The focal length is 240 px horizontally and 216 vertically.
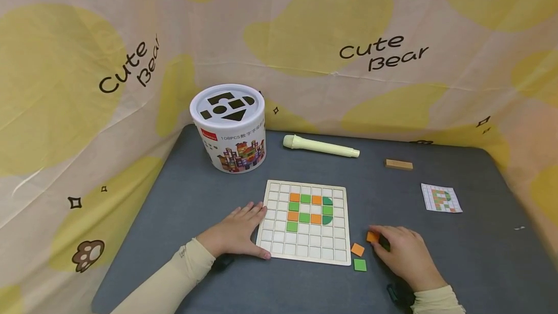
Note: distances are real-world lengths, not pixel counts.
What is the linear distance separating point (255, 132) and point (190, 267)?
348 mm

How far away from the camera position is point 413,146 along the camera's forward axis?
2.614 ft

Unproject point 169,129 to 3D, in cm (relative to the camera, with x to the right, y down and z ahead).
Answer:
(-33.1, -9.3, 72.2)

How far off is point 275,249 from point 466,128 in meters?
0.665

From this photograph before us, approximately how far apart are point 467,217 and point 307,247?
42.2 cm

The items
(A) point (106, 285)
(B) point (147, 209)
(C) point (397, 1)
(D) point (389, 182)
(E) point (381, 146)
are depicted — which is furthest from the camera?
(E) point (381, 146)

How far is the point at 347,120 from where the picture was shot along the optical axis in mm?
722

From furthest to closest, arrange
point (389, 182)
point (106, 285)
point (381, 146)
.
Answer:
point (381, 146)
point (389, 182)
point (106, 285)

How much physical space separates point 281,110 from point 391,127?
33.3 cm

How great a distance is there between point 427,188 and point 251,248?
1.728 ft

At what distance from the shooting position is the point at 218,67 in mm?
616

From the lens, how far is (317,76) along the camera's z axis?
2.019 feet

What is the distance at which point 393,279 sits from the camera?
1.735 feet

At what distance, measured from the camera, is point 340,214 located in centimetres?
63.7

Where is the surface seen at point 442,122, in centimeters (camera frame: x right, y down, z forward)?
(46.3, -11.0, 69.3)

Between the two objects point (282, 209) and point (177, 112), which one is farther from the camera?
point (177, 112)

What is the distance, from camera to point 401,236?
0.517 metres

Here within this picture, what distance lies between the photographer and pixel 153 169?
27.59 inches

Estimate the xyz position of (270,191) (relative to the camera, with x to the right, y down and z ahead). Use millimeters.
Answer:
(-23, 106, 679)

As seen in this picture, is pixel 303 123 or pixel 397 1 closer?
pixel 397 1

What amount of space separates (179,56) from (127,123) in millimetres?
250

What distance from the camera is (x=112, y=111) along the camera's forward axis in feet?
1.517

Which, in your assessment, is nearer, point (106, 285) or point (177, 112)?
point (106, 285)
